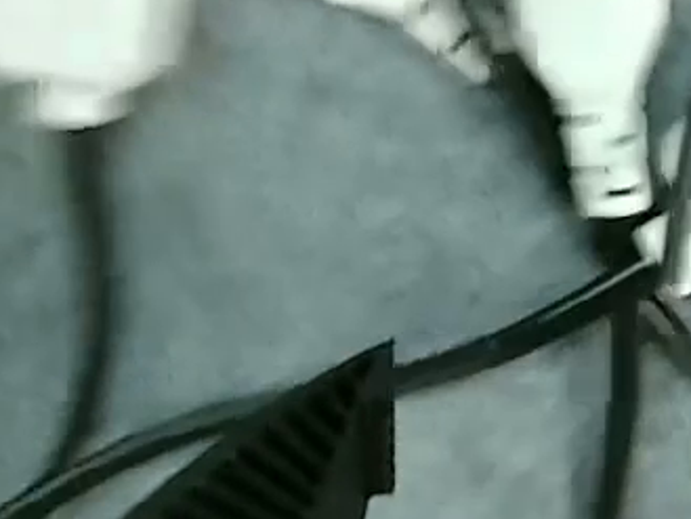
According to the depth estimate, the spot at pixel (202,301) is 15.9 centimetres from the camera.
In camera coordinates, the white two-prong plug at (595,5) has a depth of 11.8 centimetres.
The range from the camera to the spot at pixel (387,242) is 15.0 centimetres.
